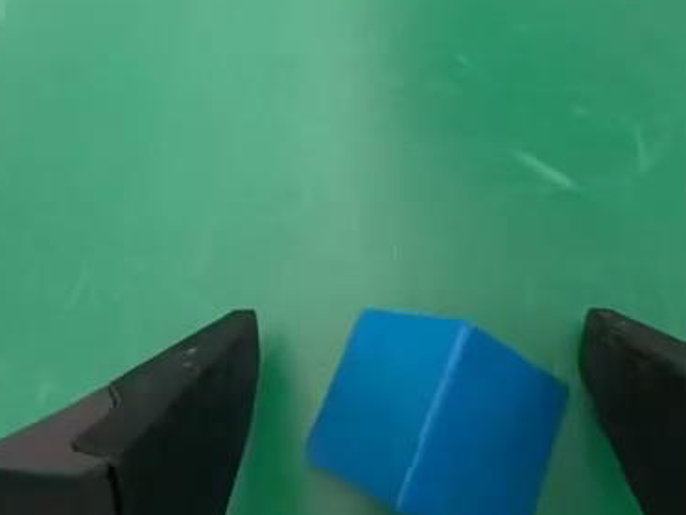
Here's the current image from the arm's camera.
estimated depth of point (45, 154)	137mm
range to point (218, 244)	123mm
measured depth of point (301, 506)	104mm
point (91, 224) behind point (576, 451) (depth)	29mm
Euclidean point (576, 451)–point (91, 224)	105mm
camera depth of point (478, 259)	113mm
